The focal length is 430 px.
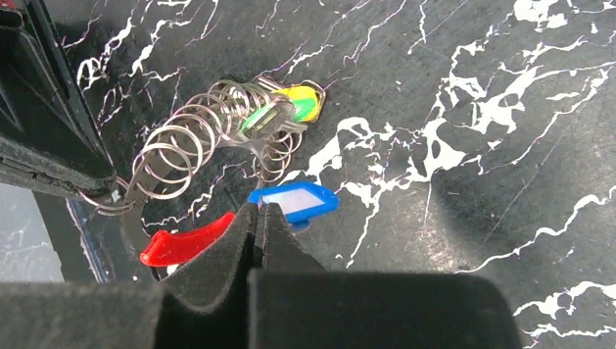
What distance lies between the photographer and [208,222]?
0.316 metres

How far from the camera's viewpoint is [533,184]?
0.704 feet

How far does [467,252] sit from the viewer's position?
23.1 centimetres

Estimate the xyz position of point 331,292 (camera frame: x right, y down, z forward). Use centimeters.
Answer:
(0.2, 0.9, 3.4)

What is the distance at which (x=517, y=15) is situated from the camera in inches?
8.38

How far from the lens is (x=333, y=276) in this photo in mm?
34

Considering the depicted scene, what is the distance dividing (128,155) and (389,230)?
0.233 meters

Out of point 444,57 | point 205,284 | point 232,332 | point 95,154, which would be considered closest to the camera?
point 232,332

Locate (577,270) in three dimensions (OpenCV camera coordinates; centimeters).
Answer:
(12.7, 4.5, 20.8)

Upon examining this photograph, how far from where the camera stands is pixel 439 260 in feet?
0.781

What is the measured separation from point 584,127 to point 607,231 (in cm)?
4.9

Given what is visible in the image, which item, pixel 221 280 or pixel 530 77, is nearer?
pixel 221 280

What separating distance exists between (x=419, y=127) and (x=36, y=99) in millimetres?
188

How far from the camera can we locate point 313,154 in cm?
27.1

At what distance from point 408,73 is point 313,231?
11.3 centimetres

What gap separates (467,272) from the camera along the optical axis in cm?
23.2

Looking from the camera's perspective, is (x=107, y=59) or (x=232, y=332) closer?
(x=232, y=332)

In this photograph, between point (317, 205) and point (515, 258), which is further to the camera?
point (515, 258)

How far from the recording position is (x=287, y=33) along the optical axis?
27.5 cm

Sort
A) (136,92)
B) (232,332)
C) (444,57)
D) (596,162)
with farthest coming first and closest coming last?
(136,92)
(444,57)
(596,162)
(232,332)

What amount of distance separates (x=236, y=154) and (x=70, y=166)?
155mm

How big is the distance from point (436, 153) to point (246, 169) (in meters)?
0.129

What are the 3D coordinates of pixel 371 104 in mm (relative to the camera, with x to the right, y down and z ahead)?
(37, -41, 251)
